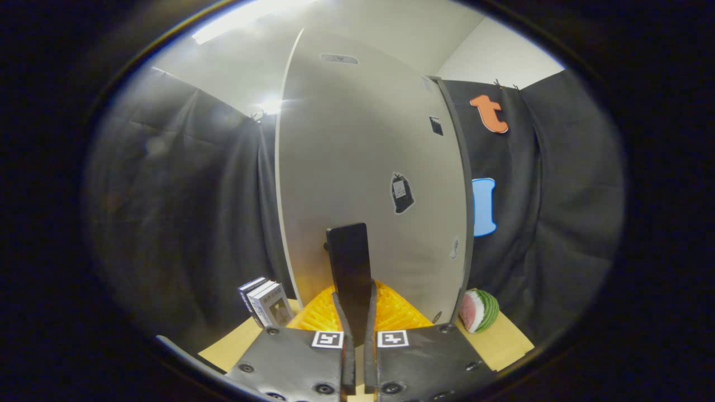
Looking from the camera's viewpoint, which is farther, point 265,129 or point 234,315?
point 265,129

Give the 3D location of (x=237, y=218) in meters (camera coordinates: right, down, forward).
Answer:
(-0.642, 0.057, 0.785)

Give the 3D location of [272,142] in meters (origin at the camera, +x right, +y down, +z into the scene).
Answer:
(-0.536, -0.452, 0.930)

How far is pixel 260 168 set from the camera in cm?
91.9

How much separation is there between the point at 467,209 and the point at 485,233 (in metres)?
0.55

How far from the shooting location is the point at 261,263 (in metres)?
0.86

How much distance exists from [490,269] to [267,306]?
3.381 ft

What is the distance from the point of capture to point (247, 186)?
33.94 inches

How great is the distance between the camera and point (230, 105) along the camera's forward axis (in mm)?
717

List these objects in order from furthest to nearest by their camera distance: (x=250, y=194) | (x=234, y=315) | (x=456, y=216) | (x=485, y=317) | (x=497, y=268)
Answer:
(x=250, y=194)
(x=497, y=268)
(x=234, y=315)
(x=485, y=317)
(x=456, y=216)

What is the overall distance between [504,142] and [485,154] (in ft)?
0.50

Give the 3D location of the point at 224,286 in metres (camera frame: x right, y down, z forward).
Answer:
(-0.668, 0.432, 0.616)

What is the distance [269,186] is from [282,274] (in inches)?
22.32

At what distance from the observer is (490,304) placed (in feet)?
1.48

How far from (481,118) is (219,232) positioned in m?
1.42

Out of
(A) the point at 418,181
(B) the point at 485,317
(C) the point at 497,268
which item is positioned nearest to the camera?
(A) the point at 418,181

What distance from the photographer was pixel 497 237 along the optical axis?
70.2cm

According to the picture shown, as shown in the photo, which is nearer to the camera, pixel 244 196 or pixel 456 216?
pixel 456 216

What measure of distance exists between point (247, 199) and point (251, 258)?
1.198ft

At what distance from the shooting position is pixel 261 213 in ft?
3.02

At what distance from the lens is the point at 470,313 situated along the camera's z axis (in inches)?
18.59

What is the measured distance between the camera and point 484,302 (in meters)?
0.46

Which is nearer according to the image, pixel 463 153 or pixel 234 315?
pixel 463 153
